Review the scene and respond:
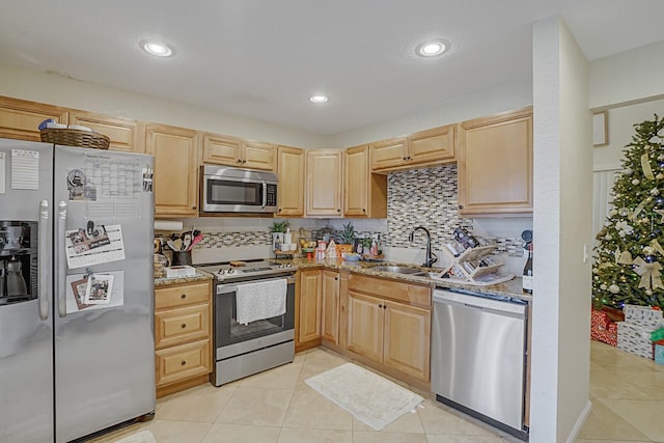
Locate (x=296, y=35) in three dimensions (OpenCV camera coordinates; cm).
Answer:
(-21, -111, 200)

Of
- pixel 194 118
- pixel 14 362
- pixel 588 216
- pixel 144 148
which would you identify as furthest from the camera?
pixel 194 118

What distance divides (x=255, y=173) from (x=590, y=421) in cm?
322

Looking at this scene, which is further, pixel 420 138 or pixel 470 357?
pixel 420 138

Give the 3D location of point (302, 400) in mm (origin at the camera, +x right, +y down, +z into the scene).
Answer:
(-219, 1327, 2473)

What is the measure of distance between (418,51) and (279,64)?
960 mm

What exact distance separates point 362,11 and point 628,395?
334 cm

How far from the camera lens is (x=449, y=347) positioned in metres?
2.36

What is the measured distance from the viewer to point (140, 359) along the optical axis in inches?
85.4

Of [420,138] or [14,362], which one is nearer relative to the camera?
[14,362]

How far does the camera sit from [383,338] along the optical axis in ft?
9.30

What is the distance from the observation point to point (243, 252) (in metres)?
3.59

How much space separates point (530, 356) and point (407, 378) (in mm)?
1053

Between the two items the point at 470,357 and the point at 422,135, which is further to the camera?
the point at 422,135

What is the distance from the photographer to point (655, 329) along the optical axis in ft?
10.8

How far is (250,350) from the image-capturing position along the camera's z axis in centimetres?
284

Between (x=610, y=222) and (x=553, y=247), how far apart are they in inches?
110

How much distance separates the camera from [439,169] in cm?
322

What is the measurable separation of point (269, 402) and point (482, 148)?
247 centimetres

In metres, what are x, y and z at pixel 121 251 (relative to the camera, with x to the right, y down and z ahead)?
(-1.30, 0.19, 2.07)

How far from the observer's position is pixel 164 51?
219 centimetres

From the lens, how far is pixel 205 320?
104 inches

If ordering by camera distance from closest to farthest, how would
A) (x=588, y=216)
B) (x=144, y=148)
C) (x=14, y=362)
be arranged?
(x=14, y=362), (x=588, y=216), (x=144, y=148)
